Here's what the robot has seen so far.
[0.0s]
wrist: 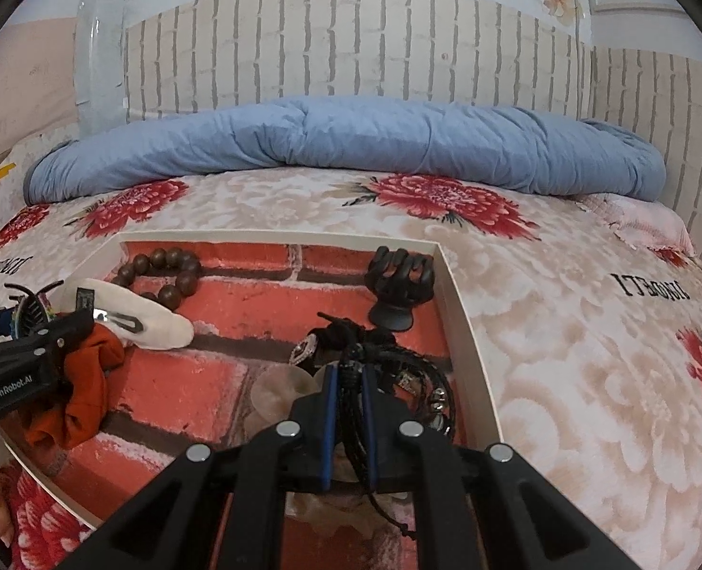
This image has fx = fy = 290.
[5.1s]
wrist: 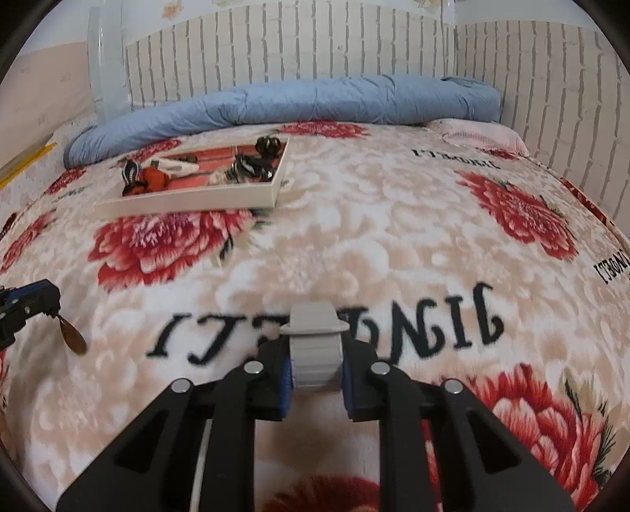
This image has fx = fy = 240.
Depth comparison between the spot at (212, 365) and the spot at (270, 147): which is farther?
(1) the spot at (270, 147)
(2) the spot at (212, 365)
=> (1)
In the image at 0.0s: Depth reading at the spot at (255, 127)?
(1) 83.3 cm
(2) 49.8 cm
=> (2)
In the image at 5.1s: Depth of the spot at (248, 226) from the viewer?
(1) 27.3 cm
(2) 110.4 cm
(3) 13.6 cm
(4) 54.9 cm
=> (1)
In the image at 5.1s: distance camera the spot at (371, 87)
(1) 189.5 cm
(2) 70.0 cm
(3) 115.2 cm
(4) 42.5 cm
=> (2)
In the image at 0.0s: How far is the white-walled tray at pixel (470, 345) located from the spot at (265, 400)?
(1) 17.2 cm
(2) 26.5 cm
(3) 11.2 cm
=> (3)
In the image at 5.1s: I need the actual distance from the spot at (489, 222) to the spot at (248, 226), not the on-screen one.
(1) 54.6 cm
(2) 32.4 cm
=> (2)
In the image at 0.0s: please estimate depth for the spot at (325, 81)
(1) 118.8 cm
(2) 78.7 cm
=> (2)
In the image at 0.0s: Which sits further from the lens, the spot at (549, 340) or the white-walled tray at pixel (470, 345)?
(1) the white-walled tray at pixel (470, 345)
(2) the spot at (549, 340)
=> (2)
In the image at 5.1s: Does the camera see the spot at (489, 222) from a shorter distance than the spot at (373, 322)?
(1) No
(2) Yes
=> (1)
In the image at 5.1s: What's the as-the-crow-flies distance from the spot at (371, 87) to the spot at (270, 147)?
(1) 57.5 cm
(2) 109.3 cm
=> (1)
